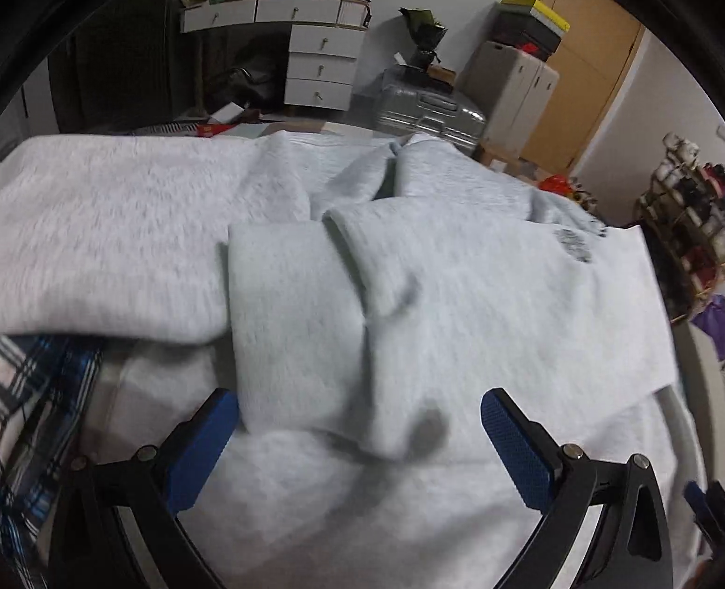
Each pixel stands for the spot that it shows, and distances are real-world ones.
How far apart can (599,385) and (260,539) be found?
23.0 cm

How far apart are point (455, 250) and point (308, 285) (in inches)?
3.71

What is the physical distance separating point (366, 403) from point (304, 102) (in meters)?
1.53

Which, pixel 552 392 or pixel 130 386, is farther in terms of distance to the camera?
pixel 552 392

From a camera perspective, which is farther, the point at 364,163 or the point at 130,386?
the point at 364,163

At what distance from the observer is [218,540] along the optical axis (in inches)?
2.87

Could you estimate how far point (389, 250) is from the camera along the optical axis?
0.12 m

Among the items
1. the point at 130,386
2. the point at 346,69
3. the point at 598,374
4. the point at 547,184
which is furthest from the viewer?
the point at 547,184

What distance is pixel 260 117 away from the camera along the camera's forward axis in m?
1.21

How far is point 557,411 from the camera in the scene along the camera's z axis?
5.31 inches

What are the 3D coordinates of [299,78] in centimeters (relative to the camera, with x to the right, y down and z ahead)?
(-29.9, -105.7, 109.3)

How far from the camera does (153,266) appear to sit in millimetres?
92

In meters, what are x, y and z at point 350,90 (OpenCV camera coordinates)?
(-0.055, -1.001, 1.159)

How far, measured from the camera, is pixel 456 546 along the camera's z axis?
9.3cm

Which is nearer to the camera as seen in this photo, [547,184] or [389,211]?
[389,211]

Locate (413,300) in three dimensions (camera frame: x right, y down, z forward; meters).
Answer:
(0.019, 0.002, 0.108)

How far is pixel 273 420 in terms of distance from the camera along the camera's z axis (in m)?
0.11

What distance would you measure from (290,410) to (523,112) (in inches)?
63.94

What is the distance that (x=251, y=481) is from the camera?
98mm

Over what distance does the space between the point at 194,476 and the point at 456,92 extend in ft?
5.54

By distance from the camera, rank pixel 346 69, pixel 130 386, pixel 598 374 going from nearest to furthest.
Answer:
pixel 130 386 < pixel 598 374 < pixel 346 69

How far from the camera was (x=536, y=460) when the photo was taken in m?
0.06

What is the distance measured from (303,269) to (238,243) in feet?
0.10
